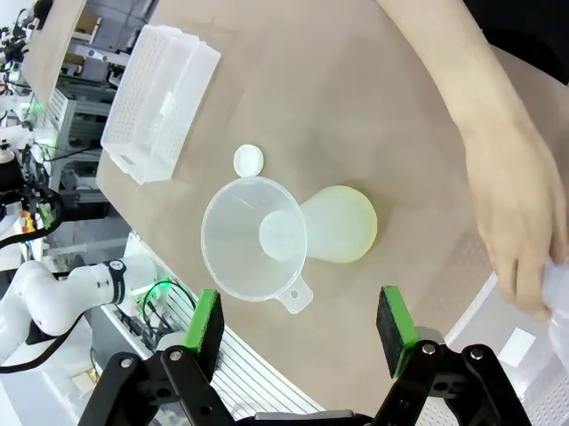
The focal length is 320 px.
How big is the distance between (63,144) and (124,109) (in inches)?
43.27

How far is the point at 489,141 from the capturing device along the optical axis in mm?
203

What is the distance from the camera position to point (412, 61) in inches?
14.75

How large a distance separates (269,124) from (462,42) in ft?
1.107

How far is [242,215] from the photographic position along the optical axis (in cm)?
29.0

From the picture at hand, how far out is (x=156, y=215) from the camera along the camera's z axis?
0.650 meters

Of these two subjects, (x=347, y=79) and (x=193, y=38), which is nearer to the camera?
(x=347, y=79)

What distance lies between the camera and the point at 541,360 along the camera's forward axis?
0.296 metres

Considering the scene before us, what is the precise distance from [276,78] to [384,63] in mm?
176

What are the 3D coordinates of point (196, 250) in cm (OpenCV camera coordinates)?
(-16.7, 6.2, 58.9)

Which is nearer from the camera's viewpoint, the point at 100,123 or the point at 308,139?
the point at 308,139

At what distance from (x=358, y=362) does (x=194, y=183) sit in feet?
1.385

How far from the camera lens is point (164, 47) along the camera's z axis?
1.988 ft

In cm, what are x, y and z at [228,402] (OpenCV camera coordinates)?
(-15.7, 50.3, 76.5)

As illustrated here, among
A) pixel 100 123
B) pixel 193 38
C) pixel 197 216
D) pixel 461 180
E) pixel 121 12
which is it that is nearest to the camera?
pixel 461 180

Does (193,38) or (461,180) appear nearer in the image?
(461,180)

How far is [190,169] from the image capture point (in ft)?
1.934

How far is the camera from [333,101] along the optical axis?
437 mm

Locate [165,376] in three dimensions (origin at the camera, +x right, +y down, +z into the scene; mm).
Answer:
(-38, 50, 88)

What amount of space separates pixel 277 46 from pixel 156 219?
428 mm

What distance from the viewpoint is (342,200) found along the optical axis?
1.297 feet

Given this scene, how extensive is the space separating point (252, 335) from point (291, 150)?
0.318m

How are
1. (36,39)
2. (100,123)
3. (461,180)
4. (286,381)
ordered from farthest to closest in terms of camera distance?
(100,123)
(36,39)
(286,381)
(461,180)
